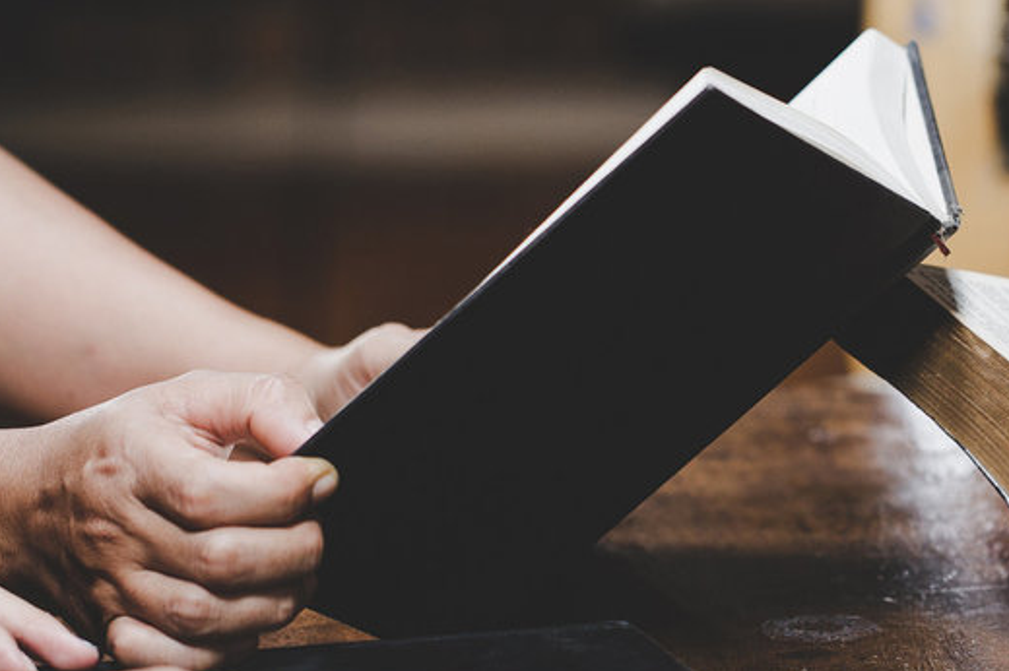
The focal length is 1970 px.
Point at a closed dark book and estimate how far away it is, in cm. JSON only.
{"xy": [629, 328], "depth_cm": 52.1}
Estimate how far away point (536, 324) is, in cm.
50.6
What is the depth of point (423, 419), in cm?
51.6
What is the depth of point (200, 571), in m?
0.512
